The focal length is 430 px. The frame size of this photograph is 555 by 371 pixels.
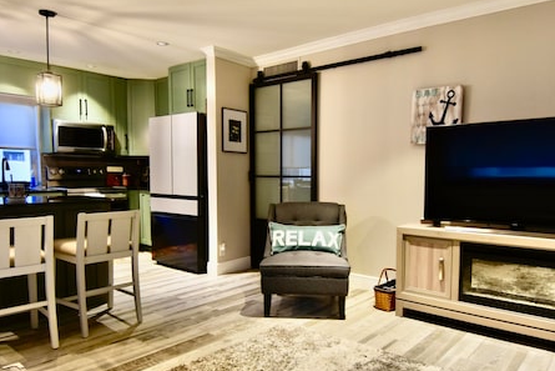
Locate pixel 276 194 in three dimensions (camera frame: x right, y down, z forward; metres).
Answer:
(-0.01, 0.11, 5.07)

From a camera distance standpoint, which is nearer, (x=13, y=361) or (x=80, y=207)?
(x=13, y=361)

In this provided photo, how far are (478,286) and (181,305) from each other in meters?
2.44

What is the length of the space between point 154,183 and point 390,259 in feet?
10.1

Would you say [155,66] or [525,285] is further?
[155,66]

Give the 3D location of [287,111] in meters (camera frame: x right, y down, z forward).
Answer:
(0.12, -0.83, 4.93)

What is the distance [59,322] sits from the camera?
10.9 ft

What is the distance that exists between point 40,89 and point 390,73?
3.06m

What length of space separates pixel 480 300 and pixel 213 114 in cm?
331

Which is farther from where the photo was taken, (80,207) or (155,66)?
(155,66)

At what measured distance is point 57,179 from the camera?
5962 mm

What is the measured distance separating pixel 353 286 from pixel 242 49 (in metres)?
2.84

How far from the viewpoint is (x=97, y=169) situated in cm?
635

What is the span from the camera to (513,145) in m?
3.01

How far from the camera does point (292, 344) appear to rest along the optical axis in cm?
282

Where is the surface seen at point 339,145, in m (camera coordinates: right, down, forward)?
(0.65, -0.41, 4.44)

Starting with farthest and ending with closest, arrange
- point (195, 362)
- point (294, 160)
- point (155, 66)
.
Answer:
point (155, 66) > point (294, 160) > point (195, 362)

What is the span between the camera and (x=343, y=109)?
4.41m

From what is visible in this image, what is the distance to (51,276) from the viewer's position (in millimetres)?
2815

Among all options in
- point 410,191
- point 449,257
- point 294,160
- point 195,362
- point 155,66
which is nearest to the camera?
point 195,362

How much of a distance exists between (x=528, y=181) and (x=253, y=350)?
7.29ft

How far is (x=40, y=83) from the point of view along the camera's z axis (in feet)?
12.2

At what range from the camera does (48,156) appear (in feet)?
19.4
